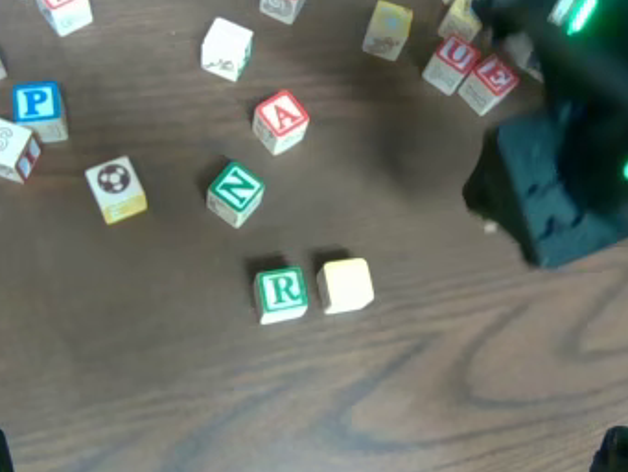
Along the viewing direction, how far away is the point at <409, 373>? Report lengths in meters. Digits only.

0.424

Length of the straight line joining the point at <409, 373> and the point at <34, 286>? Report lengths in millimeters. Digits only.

264

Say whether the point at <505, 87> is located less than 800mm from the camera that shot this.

yes

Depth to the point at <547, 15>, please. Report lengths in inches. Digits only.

5.9

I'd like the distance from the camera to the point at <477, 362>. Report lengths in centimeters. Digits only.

43.7

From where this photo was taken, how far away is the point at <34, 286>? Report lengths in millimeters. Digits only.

390

